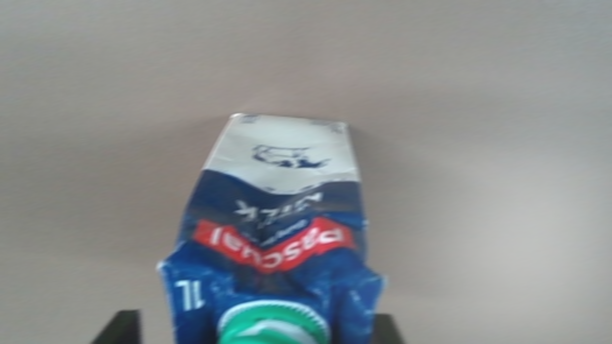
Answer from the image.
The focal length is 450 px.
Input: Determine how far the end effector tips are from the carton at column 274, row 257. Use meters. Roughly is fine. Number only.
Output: 0.04
